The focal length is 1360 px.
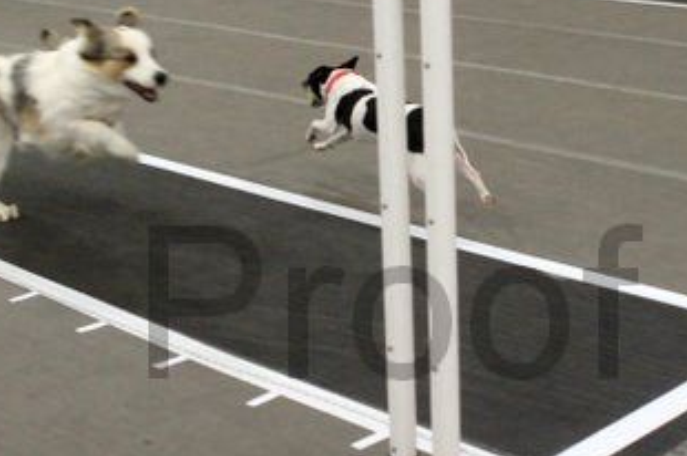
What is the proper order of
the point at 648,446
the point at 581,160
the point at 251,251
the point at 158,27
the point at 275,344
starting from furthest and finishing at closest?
the point at 158,27
the point at 581,160
the point at 251,251
the point at 275,344
the point at 648,446

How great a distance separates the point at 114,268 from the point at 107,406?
120cm

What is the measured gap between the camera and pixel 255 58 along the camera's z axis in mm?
8338

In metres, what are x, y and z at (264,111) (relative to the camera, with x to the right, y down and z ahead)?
(-0.41, -0.61, 7.13)

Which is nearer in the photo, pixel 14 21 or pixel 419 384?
pixel 419 384

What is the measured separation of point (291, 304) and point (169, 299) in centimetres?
43

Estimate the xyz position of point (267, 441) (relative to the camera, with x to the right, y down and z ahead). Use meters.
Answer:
(-0.20, 0.57, 3.64)

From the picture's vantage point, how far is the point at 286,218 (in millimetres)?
5448

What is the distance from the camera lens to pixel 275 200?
5.67m

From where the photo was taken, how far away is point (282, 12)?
974 centimetres

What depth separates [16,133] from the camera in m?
5.54

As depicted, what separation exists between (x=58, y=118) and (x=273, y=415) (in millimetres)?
2024

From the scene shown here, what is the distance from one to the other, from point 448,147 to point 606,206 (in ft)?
9.02

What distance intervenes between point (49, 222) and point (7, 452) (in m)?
2.07

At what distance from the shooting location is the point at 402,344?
117 inches

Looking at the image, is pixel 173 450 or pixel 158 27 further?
pixel 158 27

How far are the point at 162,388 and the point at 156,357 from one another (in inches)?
9.1

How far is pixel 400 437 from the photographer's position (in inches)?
119

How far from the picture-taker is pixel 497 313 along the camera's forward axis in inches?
174

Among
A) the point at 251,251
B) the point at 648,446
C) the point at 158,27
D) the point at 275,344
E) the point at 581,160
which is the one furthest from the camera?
the point at 158,27

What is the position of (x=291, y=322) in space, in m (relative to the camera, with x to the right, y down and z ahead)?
(-0.17, 0.31, 4.44)

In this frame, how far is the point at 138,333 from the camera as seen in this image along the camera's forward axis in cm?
439

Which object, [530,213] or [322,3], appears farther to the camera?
[322,3]
